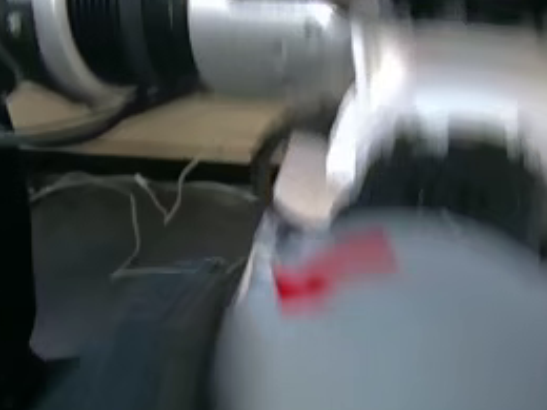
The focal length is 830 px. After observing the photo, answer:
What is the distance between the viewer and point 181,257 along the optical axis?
1176mm

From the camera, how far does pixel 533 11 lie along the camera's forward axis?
163 mm

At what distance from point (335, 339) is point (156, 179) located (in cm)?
119.6

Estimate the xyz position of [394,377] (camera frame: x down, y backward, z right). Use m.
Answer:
(0.023, -0.112, 0.016)

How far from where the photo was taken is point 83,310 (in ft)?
3.697

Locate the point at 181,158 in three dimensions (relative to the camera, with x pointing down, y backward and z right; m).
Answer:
(-0.068, -1.245, -0.133)

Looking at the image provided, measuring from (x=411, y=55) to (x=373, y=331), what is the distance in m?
0.081

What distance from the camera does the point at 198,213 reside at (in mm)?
1236

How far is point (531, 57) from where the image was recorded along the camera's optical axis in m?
0.172

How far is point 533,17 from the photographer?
0.542 feet

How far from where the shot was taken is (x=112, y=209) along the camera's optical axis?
4.143 ft

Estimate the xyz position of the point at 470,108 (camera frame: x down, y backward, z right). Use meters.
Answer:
(-0.020, -0.170, 0.041)

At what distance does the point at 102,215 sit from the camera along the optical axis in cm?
125.3

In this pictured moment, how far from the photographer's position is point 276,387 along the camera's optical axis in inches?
4.48
